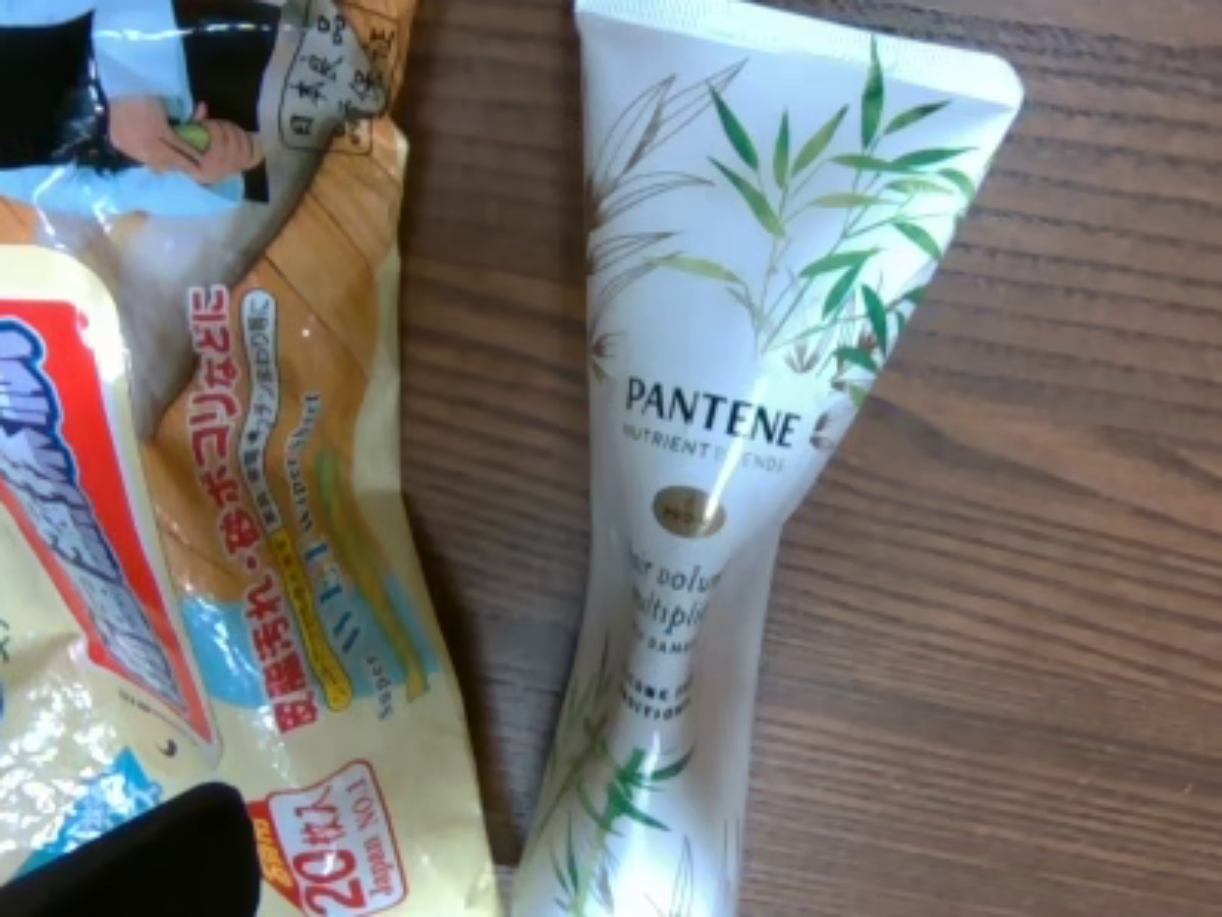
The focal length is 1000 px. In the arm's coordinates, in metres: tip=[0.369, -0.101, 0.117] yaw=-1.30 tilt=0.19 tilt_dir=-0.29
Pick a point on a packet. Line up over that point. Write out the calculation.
Packet: pixel (93, 151)
Spot straight below the gripper: (707, 567)
Offset right in the picture: about -0.087 m
Offset up in the picture: about 0.065 m
Picture right, in the arm's axes = (cos(yaw), sin(yaw)) = (cos(-1.30), sin(-1.30)) = (0.267, -0.964)
Picture up, in the arm's axes = (-sin(yaw), cos(yaw)) = (0.964, 0.267)
Move = offset right * picture right + offset up * picture up = -0.087 * (0.267, -0.964) + 0.065 * (0.964, 0.267) = (0.039, 0.101) m
Goal = tip + move = (0.369, -0.101) + (0.039, 0.101) = (0.408, 0.000) m
Length of the move = sqrt(0.039^2 + 0.101^2) = 0.108 m
Lined up to begin with (within 0.02 m)? 0.108 >= 0.02, so no
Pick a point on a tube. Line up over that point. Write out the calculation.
Tube: pixel (792, 136)
Spot straight below the gripper: (707, 567)
Offset right in the picture: about 0.015 m
Offset up in the picture: about 0.069 m
Picture right, in the arm's axes = (cos(yaw), sin(yaw)) = (cos(-1.30), sin(-1.30)) = (0.267, -0.964)
Picture up, in the arm's axes = (-sin(yaw), cos(yaw)) = (0.964, 0.267)
Move = offset right * picture right + offset up * picture up = 0.015 * (0.267, -0.964) + 0.069 * (0.964, 0.267) = (0.071, 0.004) m
Goal = tip + move = (0.369, -0.101) + (0.071, 0.004) = (0.440, -0.097) m
Length of the move = sqrt(0.071^2 + 0.004^2) = 0.071 m
Lined up to begin with (within 0.02 m)? 0.071 >= 0.02, so no
